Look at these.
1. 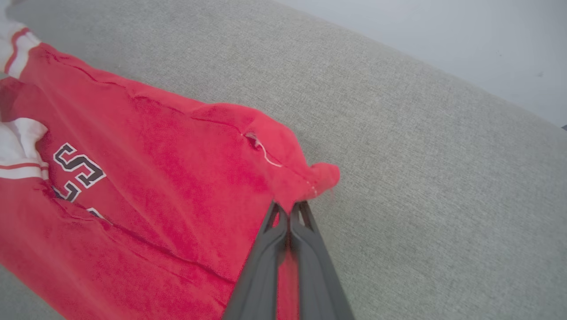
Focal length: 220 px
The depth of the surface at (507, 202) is 19.5 centimeters.
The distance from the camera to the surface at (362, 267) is 17.3 centimeters.
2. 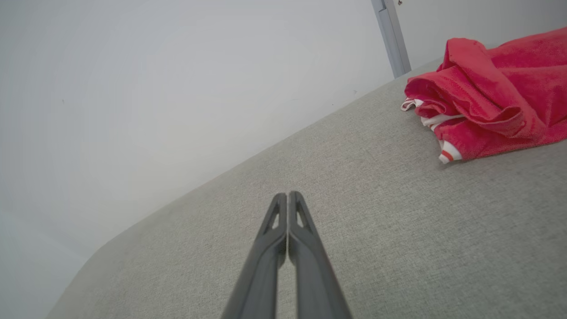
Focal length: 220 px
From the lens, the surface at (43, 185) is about 63.6 centimeters away.
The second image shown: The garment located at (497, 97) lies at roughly 18.2 centimeters from the camera.
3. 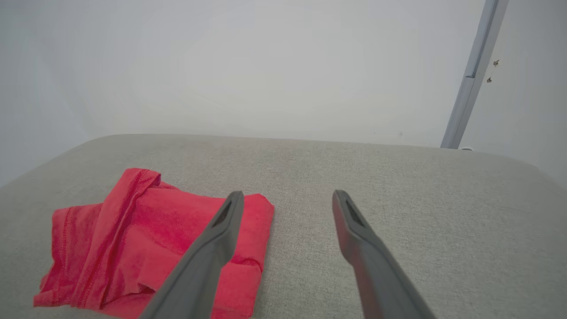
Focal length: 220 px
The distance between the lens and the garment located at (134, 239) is 20.6 centimeters.
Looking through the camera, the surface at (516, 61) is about 44.9 centimeters away.
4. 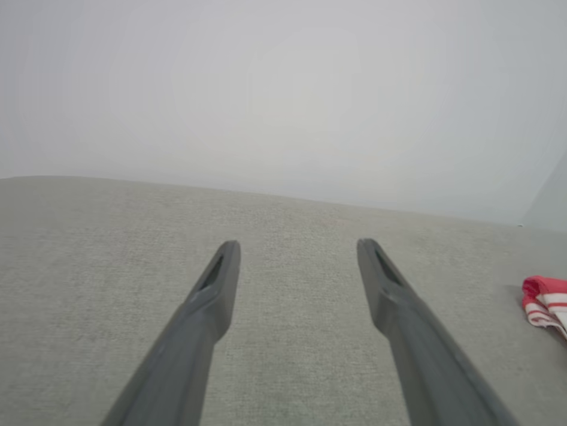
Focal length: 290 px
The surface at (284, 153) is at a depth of 52.8 centimeters.
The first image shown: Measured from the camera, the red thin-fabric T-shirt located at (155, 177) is 18.6 centimeters away.
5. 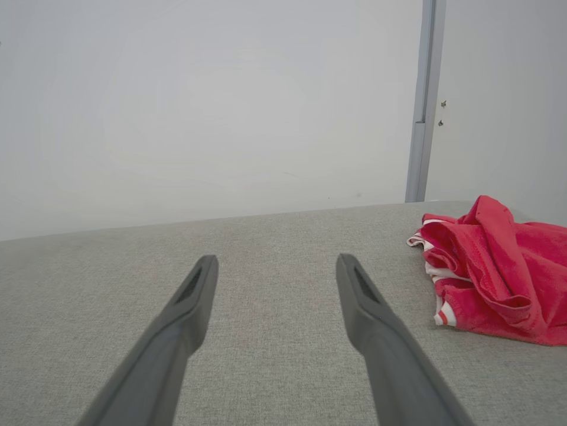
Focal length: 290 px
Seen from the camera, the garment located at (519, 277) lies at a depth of 22.9 centimeters.
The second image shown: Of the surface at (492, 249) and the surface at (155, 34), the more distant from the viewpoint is the surface at (155, 34).
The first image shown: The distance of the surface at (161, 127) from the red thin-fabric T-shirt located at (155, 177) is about 4.6 centimeters.
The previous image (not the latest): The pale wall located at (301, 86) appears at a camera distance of 47.2 centimeters.
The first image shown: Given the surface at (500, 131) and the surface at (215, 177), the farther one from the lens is the surface at (500, 131).
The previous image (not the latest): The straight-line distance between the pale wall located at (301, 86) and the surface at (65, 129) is 38.4 centimeters.
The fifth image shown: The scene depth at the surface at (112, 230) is 47.1 centimeters.
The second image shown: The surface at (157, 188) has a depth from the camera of 67.7 centimeters.
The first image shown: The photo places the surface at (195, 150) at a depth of 18.8 centimeters.
